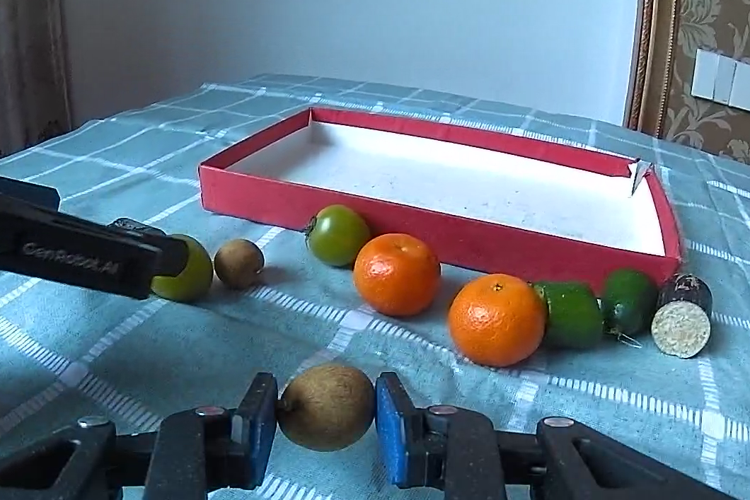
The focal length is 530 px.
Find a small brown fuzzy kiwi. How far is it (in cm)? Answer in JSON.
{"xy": [324, 412], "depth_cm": 13.3}
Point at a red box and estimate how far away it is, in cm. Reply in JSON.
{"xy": [528, 208], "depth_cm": 38.9}
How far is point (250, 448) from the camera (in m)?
0.096
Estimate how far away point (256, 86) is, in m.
0.791
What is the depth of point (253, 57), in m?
1.045
